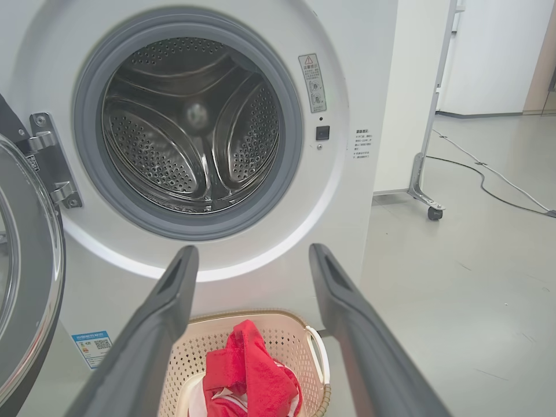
Along the optical axis, the surface at [275, 348] is offset behind the surface at [139, 40] by 19.3 centimeters.
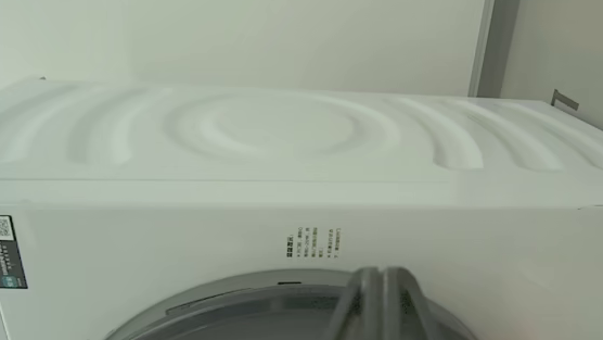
Along the optical axis, the surface at [163, 72] is offset behind the machine located at [277, 160] by 47.5 centimeters.
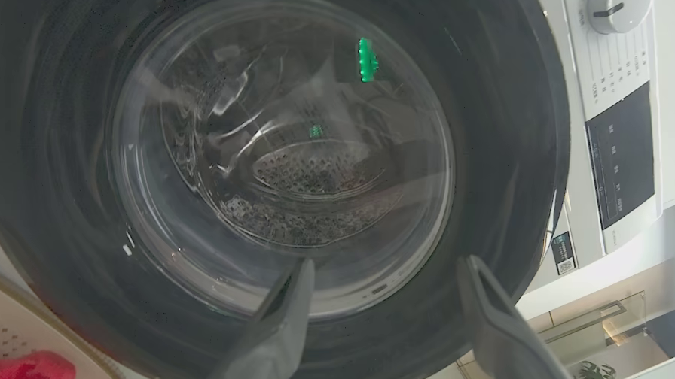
Along the optical axis, the surface at [585, 115] is offset behind the surface at [603, 5] by 4.7 centimeters.
